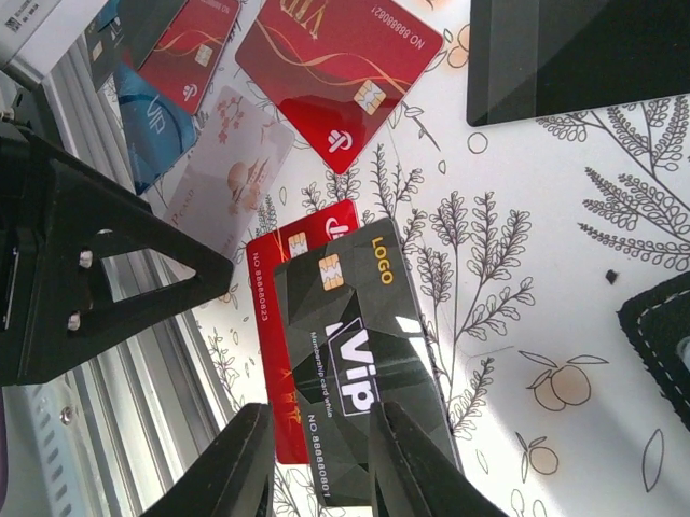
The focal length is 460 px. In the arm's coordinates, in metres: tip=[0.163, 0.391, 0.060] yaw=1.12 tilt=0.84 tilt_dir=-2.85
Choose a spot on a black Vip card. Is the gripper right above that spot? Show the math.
Black Vip card: pixel (358, 354)
Going straight down, the gripper lands at: (433, 397)
Offset right in the picture ≈ -0.025 m
Offset up in the picture ≈ 0.011 m
Picture right, in the arm's axes = (cos(yaw), sin(yaw)) = (cos(1.12), sin(1.12)) = (0.436, 0.900)
Picture up, in the arm's axes = (-sin(yaw), cos(yaw)) = (-0.900, 0.436)
Move = offset right · picture right + offset up · picture up = -0.025 · (0.436, 0.900) + 0.011 · (-0.900, 0.436) = (-0.021, -0.018) m
New position = tip + move = (0.163, 0.391) + (-0.021, -0.018) = (0.142, 0.373) m
Length of the move = √((-0.021)² + (-0.018)²) = 0.028 m
Lined up (within 0.02 m)? 0.028 ≥ 0.02, so no
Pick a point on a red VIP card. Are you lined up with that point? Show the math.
Red VIP card: pixel (333, 54)
Going straight down, the gripper lands at: (433, 397)
Offset right in the picture ≈ -0.032 m
Offset up in the picture ≈ 0.118 m
Picture right, in the arm's axes = (cos(yaw), sin(yaw)) = (cos(1.12), sin(1.12)) = (0.436, 0.900)
Picture up, in the arm's axes = (-sin(yaw), cos(yaw)) = (-0.900, 0.436)
Move = offset right · picture right + offset up · picture up = -0.032 · (0.436, 0.900) + 0.118 · (-0.900, 0.436) = (-0.120, 0.023) m
New position = tip + move = (0.163, 0.391) + (-0.120, 0.023) = (0.043, 0.414) m
Length of the move = √((-0.120)² + 0.023²) = 0.122 m
Lined up (within 0.02 m)? 0.122 ≥ 0.02, so no
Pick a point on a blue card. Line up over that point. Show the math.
Blue card: pixel (159, 128)
Going straight down, the gripper lands at: (433, 397)
Offset right in the picture ≈ -0.141 m
Offset up in the picture ≈ 0.122 m
Picture right, in the arm's axes = (cos(yaw), sin(yaw)) = (cos(1.12), sin(1.12)) = (0.436, 0.900)
Picture up, in the arm's axes = (-sin(yaw), cos(yaw)) = (-0.900, 0.436)
Move = offset right · picture right + offset up · picture up = -0.141 · (0.436, 0.900) + 0.122 · (-0.900, 0.436) = (-0.171, -0.074) m
New position = tip + move = (0.163, 0.391) + (-0.171, -0.074) = (-0.008, 0.317) m
Length of the move = √((-0.171)² + (-0.074)²) = 0.186 m
Already lined up (within 0.02 m)? 0.186 ≥ 0.02, so no
